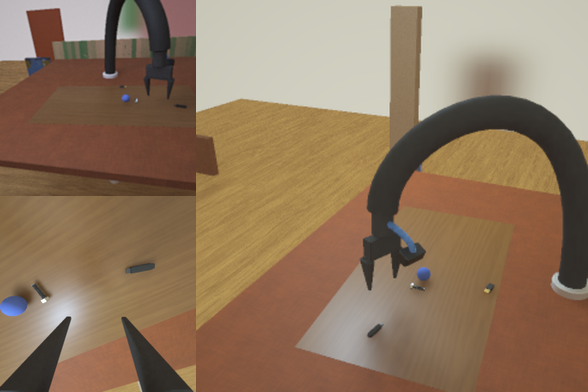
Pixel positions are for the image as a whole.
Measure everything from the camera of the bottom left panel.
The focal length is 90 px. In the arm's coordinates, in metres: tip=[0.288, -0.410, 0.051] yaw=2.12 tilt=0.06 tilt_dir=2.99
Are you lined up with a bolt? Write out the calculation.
Bolt: at (41, 293)
Spot straight below the gripper: (95, 300)
Error right in the picture ≈ -0.091 m
Error up in the picture ≈ 0.017 m
Picture right, in the arm's axes = (cos(yaw), sin(yaw)) = (cos(2.12), sin(2.12)) = (-0.522, 0.853)
Picture up, in the arm's axes = (-sin(yaw), cos(yaw)) = (-0.853, -0.522)
Move = error right * picture right + error up * picture up = -0.091 * (-0.522, 0.853) + 0.017 * (-0.853, -0.522) = (0.033, -0.086) m
Target = tip + move = (0.288, -0.410) + (0.033, -0.086) = (0.321, -0.496) m
Distance to move = sqrt(0.033^2 + (-0.086)^2) = 0.092 m
Lined up (within 0.02 m)? 0.092 >= 0.02, so no
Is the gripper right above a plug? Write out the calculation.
Plug: at (140, 268)
Spot straight below the gripper: (95, 300)
Error right in the picture ≈ 0.071 m
Error up in the picture ≈ 0.061 m
Picture right, in the arm's axes = (cos(yaw), sin(yaw)) = (cos(2.12), sin(2.12)) = (-0.522, 0.853)
Picture up, in the arm's axes = (-sin(yaw), cos(yaw)) = (-0.853, -0.522)
Move = error right * picture right + error up * picture up = 0.071 * (-0.522, 0.853) + 0.061 * (-0.853, -0.522) = (-0.089, 0.029) m
Target = tip + move = (0.288, -0.410) + (-0.089, 0.029) = (0.199, -0.381) m
Distance to move = sqrt((-0.089)^2 + 0.029^2) = 0.094 m
Lined up (within 0.02 m)? 0.094 >= 0.02, so no
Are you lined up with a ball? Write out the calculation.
Ball: at (13, 306)
Spot straight below the gripper: (95, 300)
Error right in the picture ≈ -0.123 m
Error up in the picture ≈ 0.005 m, ignoring height (the point only appears below the landing spot because of the viewpoint)
Picture right, in the arm's axes = (cos(yaw), sin(yaw)) = (cos(2.12), sin(2.12)) = (-0.522, 0.853)
Picture up, in the arm's axes = (-sin(yaw), cos(yaw)) = (-0.853, -0.522)
Move = error right * picture right + error up * picture up = -0.123 * (-0.522, 0.853) + 0.005 * (-0.853, -0.522) = (0.060, -0.108) m
Target = tip + move = (0.288, -0.410) + (0.060, -0.108) = (0.348, -0.518) m
Distance to move = sqrt(0.060^2 + (-0.108)^2) = 0.124 m
Lined up (within 0.02 m)? 0.124 >= 0.02, so no
